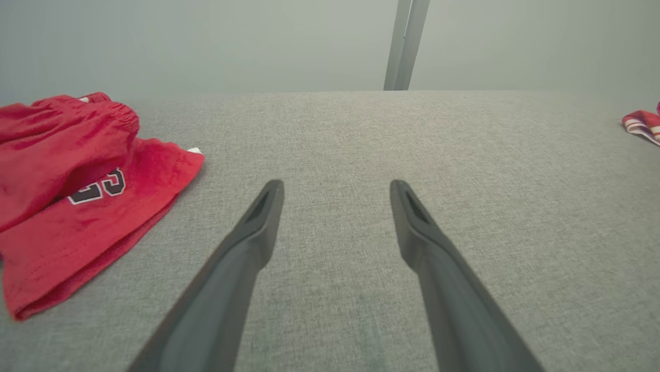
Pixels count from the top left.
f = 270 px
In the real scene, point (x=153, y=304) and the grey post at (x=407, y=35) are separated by seventy-one centimetres, point to point.
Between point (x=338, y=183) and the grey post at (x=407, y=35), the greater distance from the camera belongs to the grey post at (x=407, y=35).
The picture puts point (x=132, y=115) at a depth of nineteen centimetres.
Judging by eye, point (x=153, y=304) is fourteen centimetres from the camera.
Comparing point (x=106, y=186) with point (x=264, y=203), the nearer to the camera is point (x=264, y=203).
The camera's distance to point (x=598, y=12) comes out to sixty-six centimetres.
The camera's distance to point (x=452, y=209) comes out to twenty centimetres.
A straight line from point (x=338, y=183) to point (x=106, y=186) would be sixteen centimetres long.
